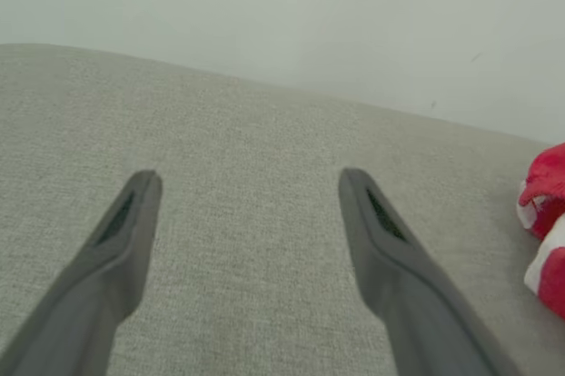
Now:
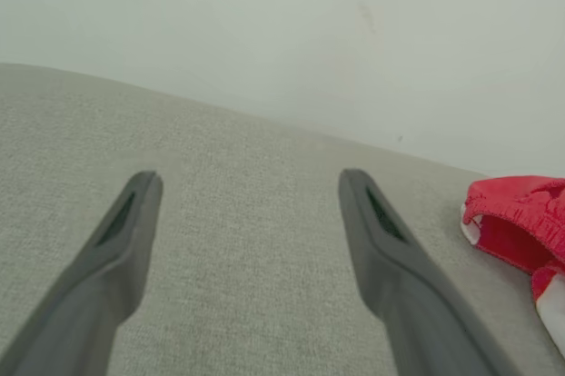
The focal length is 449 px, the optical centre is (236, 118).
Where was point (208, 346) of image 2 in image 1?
[251, 340]
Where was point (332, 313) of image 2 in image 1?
hidden
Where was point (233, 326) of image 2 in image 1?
[277, 317]
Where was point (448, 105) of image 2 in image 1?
[484, 67]
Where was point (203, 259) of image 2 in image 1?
[239, 243]
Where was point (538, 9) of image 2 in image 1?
out of view
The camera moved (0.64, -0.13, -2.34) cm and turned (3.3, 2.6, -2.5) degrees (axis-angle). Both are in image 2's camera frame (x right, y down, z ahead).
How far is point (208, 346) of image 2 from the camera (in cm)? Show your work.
Same point in image 1: (251, 340)
Lens distortion: small
With the camera's turn undone = (251, 340) rotated by (-3.3, -2.6, 2.5) degrees = (220, 373)
Shift in y = 373 - 346 = 27 px
Pixels from centre = 373 - 118 = 255 px
Depth = (focal length · move down - pixels from centre · move ahead) / shift = (449 · (-0.13) - 255 · (-2.34)) / 27 = (-58.37 - (-596.7)) / 27 = 538.33 / 27 = 19.9 cm
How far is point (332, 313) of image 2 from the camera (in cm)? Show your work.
Same point in image 1: hidden, so can't triangulate
Estimated depth ≈ 22.5 cm
